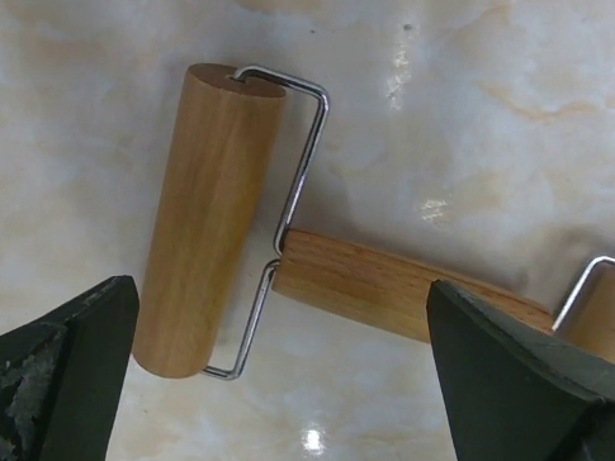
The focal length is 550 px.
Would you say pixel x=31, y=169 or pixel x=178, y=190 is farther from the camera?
Pixel x=31, y=169
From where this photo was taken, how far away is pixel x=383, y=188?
18.5 centimeters
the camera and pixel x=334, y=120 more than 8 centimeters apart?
Yep
